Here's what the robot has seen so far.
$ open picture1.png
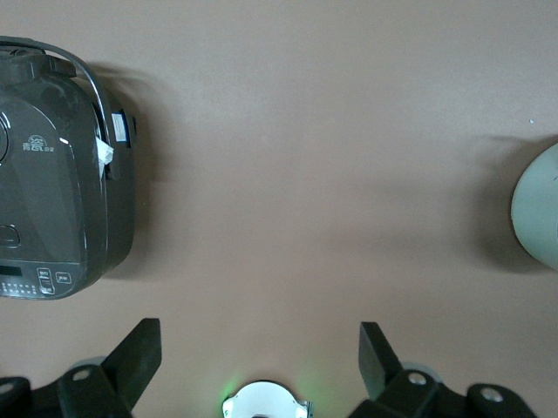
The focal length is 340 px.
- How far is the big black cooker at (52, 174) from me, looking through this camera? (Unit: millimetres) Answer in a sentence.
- Measured from the camera, the big black cooker at (52, 174) is 452 millimeters away.
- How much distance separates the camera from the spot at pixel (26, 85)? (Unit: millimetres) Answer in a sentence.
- In camera coordinates, the spot at pixel (26, 85) has a depth of 449 millimeters.
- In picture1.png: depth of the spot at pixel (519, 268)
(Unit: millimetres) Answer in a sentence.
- Looking through the camera, the spot at pixel (519, 268) is about 651 millimeters away.
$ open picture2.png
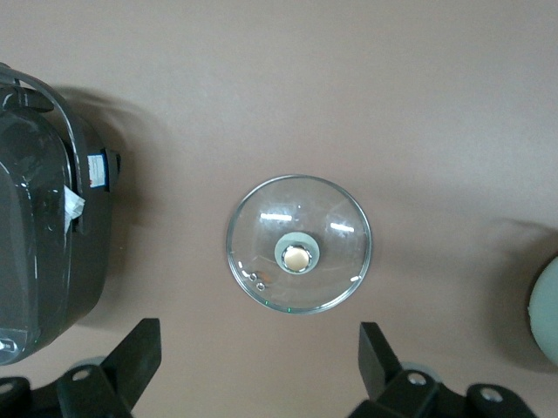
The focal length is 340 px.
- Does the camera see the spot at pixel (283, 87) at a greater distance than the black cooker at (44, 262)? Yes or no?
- Yes
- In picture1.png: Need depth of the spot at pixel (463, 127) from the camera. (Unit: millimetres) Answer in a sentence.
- Judging by eye, the spot at pixel (463, 127) is 597 millimeters from the camera.
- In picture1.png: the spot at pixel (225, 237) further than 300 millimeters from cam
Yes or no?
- Yes
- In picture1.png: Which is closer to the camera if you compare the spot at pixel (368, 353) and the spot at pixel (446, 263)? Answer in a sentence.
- Of the spot at pixel (368, 353) and the spot at pixel (446, 263), the one in front from the camera's view is the spot at pixel (368, 353).
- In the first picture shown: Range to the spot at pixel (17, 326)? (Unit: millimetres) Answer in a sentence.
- In camera coordinates, the spot at pixel (17, 326) has a depth of 741 millimeters.
